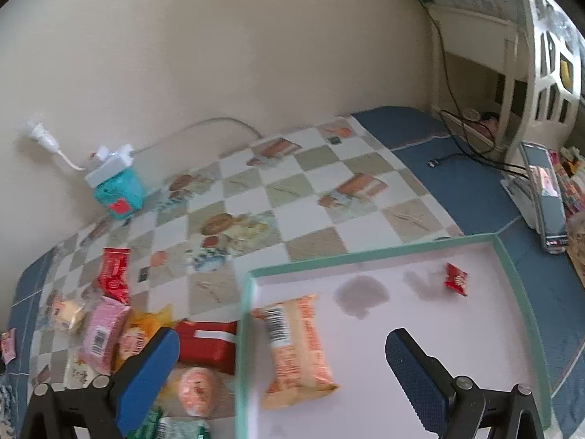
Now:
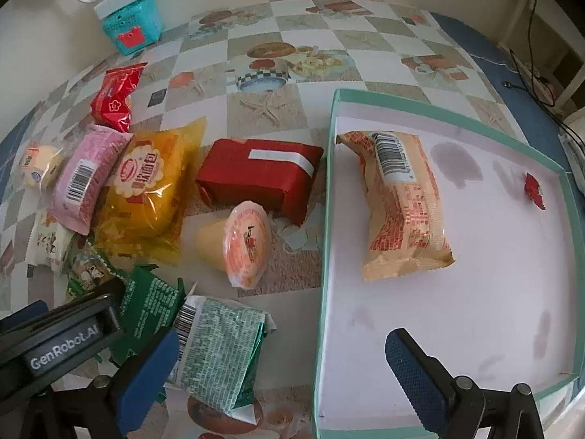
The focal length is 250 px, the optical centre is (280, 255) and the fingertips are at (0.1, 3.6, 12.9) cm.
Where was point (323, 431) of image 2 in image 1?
out of view
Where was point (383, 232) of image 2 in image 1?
[273, 380]
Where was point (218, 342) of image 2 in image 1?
out of view
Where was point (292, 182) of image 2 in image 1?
[221, 352]
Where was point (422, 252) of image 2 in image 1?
[302, 389]
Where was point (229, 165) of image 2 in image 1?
[184, 341]
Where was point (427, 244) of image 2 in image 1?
[302, 385]
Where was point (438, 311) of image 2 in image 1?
[339, 422]
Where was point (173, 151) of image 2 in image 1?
[152, 331]
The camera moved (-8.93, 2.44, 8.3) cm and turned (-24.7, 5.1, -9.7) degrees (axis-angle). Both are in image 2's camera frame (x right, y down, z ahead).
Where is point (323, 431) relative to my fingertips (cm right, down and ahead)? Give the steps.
Match in image 1: out of view, so can't triangulate
Depth ≈ 11.2 cm
Right of the camera ≈ 2.4 cm
Down from the camera ≈ 9.7 cm
From the fingertips = (right, down, depth) - fingertips = (2.4, 9.7, 11.2) - (0.1, 3.6, 12.9) = (2.3, 6.1, -1.7) cm
Would the fingertips close on that exact spot? no
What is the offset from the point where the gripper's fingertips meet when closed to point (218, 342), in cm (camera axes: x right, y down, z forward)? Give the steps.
Match in image 1: out of view, so can't triangulate
Depth ≈ 12.6 cm
Right of the camera ≈ -3.4 cm
Down from the camera ≈ 4.7 cm
From the fingertips = (right, down, depth) - fingertips = (-3.4, 4.7, 12.6) - (0.1, 3.6, 12.9) = (-3.5, 1.1, -0.3) cm
Would the fingertips close on that exact spot? maybe
